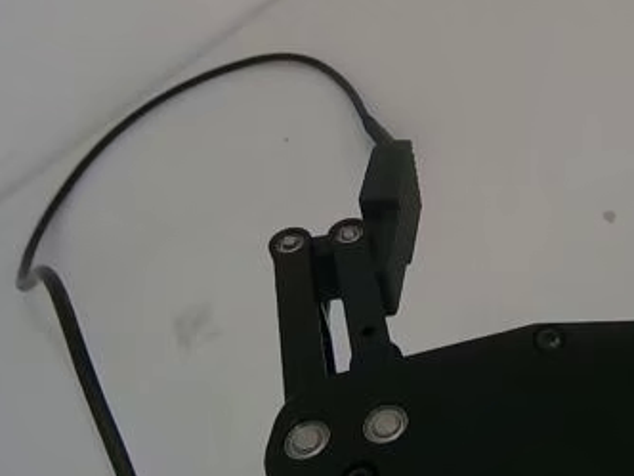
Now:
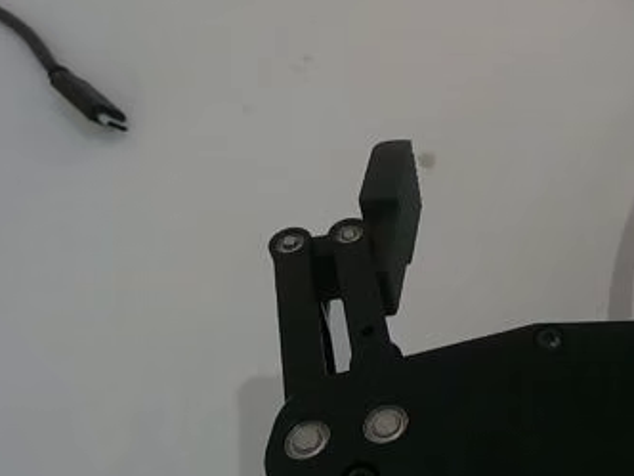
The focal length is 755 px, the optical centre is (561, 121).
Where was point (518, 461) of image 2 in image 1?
on the gripper
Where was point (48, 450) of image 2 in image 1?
hidden
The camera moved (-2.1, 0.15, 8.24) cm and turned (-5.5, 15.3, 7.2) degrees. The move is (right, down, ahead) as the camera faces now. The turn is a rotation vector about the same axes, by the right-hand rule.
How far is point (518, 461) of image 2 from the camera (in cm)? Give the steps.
In image 1: it moves with the camera, so can't triangulate
Depth ≈ 9.8 cm
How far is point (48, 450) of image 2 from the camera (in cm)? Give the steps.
In image 1: hidden, so can't triangulate
Depth ≈ 21.5 cm
